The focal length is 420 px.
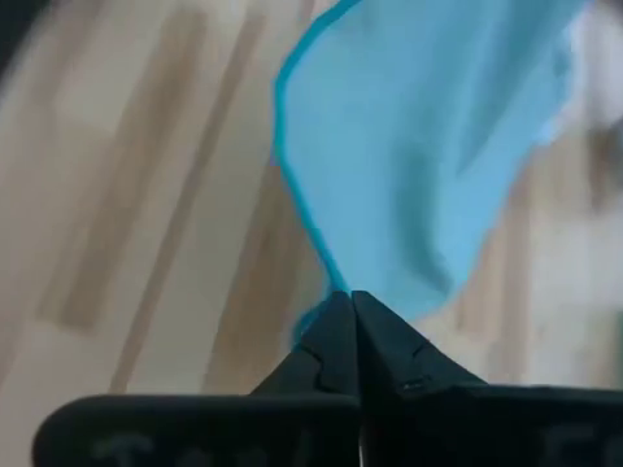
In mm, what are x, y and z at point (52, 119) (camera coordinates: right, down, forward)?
(-135, -59, 216)

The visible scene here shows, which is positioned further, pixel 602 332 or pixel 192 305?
pixel 602 332

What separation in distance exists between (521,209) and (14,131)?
39.4cm

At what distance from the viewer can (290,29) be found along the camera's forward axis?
30.8 centimetres

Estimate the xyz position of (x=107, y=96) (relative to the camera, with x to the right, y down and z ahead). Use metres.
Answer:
(-0.114, -0.077, 0.232)

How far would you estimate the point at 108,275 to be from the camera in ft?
0.70

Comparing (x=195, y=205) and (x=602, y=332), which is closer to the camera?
(x=195, y=205)

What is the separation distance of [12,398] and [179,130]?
0.16m

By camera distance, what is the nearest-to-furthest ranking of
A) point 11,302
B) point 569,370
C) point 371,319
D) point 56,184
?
point 371,319 < point 11,302 < point 56,184 < point 569,370

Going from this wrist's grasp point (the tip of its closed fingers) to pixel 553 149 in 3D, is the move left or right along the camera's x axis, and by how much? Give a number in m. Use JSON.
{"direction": "right", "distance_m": 0.248}

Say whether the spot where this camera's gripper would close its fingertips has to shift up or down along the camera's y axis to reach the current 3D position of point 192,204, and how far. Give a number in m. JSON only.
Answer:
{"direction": "up", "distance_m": 0.036}

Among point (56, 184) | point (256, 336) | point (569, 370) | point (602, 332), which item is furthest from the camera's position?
point (602, 332)

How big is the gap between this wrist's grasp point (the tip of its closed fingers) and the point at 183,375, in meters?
0.14

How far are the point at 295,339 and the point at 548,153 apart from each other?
34.9cm

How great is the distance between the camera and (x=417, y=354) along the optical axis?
7.1 cm

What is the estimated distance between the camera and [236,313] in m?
0.24

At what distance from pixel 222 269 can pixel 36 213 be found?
3.84 inches

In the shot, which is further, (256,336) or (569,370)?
(569,370)

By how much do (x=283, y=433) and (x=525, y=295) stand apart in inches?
15.21

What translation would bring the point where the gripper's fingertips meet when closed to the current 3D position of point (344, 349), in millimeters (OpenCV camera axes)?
(-3, 1, -36)

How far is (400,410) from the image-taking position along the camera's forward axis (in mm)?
65

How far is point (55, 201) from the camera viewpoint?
0.21 m

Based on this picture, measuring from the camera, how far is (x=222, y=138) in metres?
0.26

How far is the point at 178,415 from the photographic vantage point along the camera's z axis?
3.4 centimetres

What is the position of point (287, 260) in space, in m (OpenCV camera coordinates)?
(-0.015, 0.017, 0.265)

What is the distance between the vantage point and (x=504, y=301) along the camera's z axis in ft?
1.16

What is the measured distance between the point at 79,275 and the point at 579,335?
16.54 inches
